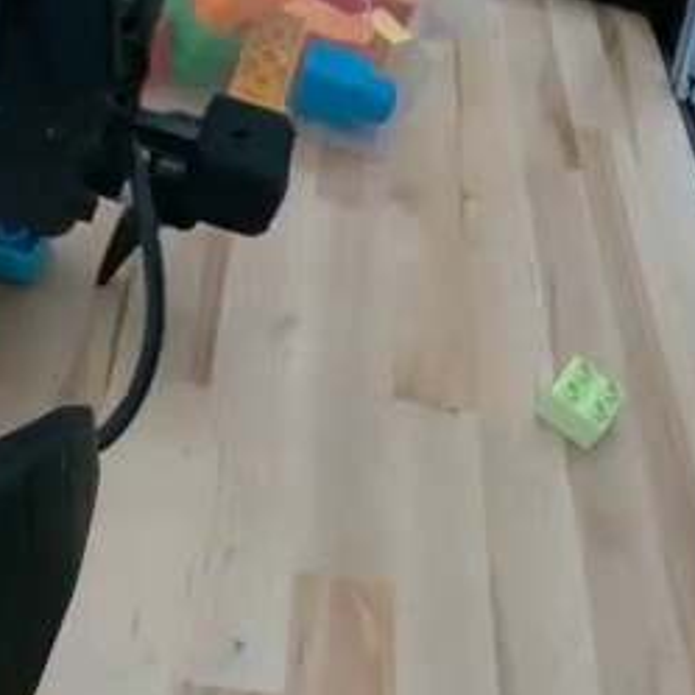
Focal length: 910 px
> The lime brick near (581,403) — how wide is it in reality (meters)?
around 0.032 m
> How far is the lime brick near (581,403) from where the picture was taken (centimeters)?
around 44.3 cm
